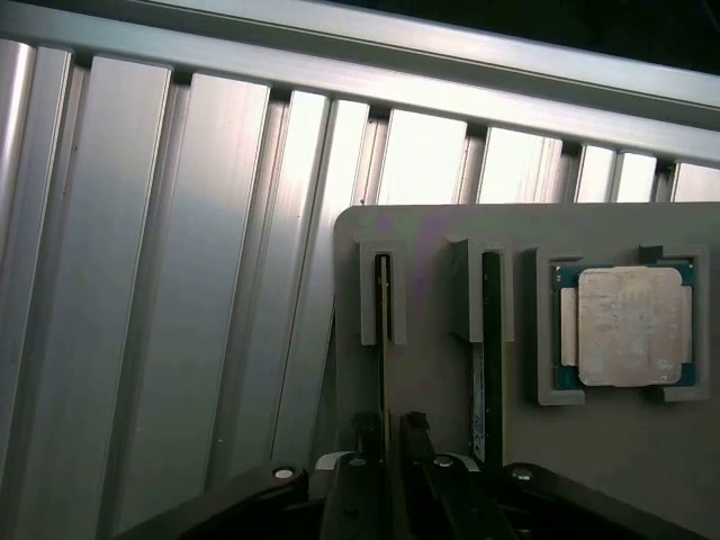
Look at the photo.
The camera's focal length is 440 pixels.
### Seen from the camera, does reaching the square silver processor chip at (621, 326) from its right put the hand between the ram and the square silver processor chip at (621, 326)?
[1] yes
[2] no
2

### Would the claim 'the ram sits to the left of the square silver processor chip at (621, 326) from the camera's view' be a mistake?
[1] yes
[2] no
2

